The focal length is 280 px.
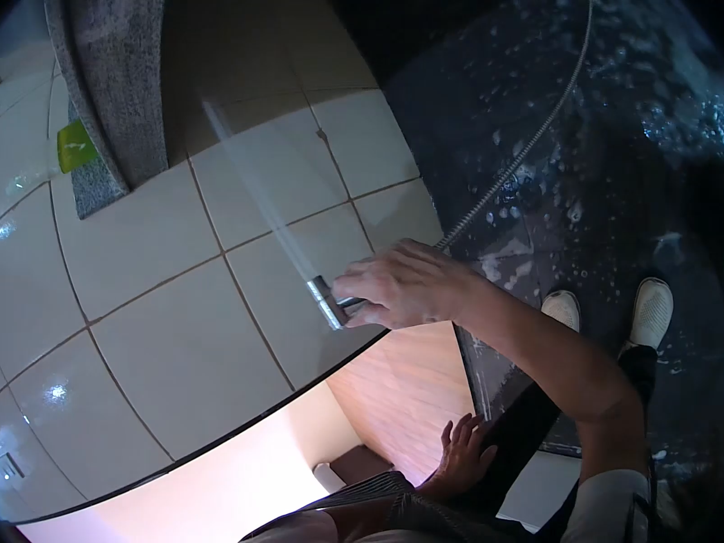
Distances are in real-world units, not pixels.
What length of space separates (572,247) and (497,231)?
0.206 m

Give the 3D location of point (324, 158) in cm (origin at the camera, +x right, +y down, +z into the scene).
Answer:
(-8.1, -25.0, 57.8)

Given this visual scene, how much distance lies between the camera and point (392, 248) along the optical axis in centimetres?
25.7

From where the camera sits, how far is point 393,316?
9.73 inches

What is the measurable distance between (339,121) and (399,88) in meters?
0.222

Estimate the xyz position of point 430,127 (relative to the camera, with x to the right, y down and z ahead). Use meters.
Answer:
(0.185, -0.380, 0.651)

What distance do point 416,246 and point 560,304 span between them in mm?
515

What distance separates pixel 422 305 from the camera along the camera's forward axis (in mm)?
235

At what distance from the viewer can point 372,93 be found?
680mm

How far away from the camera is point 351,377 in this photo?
176.0cm

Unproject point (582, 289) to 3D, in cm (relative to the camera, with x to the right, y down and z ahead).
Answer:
(51.9, 4.0, 50.4)

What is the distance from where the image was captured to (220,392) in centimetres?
48.2

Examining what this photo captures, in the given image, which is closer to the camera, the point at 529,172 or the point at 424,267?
the point at 424,267

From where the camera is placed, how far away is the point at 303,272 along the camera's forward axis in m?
0.272

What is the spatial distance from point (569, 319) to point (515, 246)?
23.2 cm

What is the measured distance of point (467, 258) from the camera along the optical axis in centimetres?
74.5

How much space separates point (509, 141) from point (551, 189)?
0.466 feet

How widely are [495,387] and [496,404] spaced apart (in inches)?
3.61

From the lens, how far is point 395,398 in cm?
144.6
